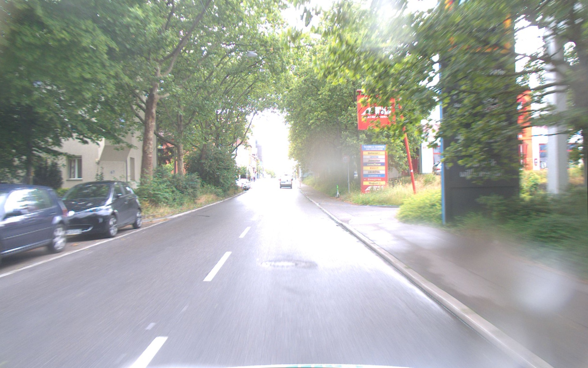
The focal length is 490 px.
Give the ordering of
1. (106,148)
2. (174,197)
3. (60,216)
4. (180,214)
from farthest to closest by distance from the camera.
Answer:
(106,148) > (174,197) > (180,214) > (60,216)

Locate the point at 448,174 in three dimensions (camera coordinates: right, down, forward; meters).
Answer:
(4.49, -0.19, 14.81)

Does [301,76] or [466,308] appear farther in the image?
[301,76]

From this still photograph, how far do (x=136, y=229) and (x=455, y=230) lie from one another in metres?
9.70

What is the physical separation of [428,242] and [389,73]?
3847mm

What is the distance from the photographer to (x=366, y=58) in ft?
37.8

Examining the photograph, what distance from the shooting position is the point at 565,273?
24.5 ft

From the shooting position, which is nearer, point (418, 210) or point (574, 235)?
point (574, 235)

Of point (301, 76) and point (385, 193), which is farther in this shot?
point (301, 76)

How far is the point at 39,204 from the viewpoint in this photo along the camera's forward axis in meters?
10.0

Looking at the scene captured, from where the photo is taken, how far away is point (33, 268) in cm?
863

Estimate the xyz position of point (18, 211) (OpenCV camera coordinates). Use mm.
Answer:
(-5061, 516, 8919)

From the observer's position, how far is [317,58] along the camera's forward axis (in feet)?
38.8

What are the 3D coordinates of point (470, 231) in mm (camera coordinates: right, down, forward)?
(4526, 1261, 13032)

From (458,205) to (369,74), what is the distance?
213 inches

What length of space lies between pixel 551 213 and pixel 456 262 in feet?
8.01

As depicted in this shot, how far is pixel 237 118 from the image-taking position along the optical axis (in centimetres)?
5125

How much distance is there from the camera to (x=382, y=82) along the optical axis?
35.5 ft

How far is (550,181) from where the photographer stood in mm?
15571

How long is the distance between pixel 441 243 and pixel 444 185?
4155 mm

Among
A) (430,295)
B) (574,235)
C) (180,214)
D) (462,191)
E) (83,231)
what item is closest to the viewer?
(430,295)

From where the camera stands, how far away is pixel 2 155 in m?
23.2

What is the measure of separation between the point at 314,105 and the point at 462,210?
29239 mm
